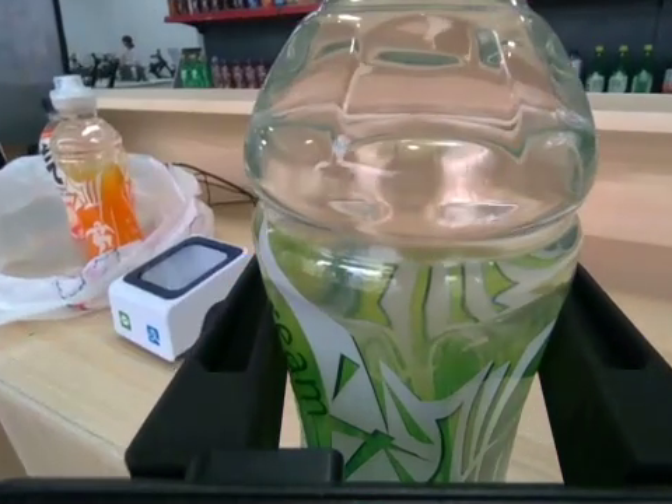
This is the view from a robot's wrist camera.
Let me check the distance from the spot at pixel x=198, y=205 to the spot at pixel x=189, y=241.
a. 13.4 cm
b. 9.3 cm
a
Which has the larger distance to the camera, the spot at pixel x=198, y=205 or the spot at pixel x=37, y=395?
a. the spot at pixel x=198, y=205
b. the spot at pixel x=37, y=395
a
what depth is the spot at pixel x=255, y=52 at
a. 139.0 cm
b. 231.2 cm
b
